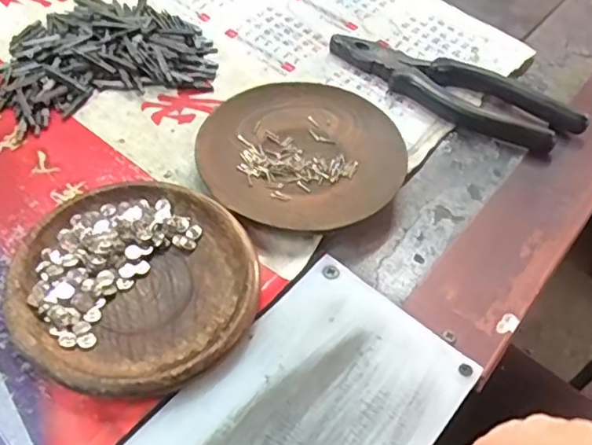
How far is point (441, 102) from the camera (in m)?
0.393
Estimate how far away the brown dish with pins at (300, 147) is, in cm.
35.5
